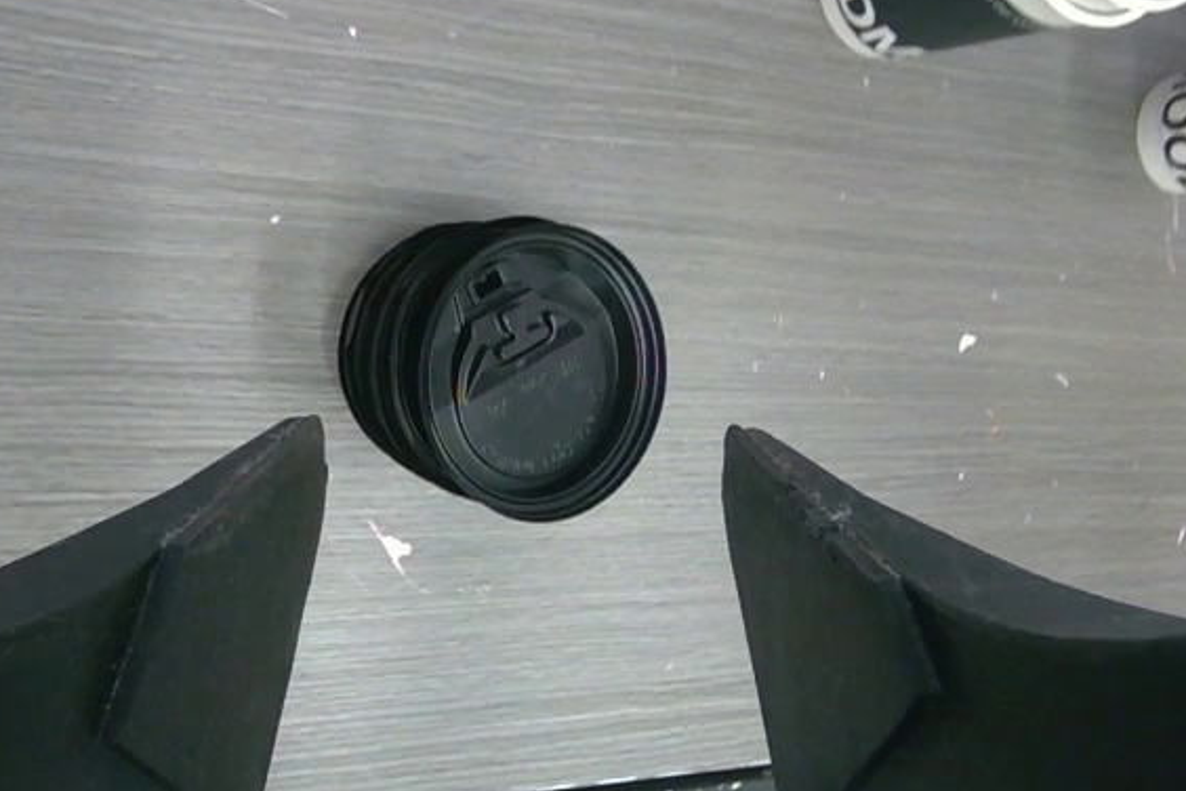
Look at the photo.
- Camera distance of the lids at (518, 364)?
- Approximately 28.9 centimetres.
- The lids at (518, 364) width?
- About 10.9 centimetres.
